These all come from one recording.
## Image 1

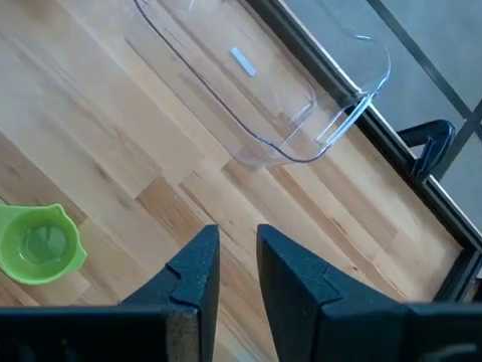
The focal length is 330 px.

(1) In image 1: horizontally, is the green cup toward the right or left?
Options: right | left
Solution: left
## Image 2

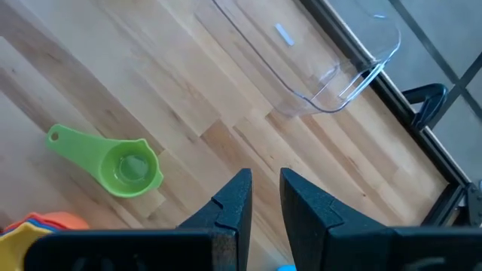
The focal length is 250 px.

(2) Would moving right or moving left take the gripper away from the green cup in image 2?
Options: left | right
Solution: right
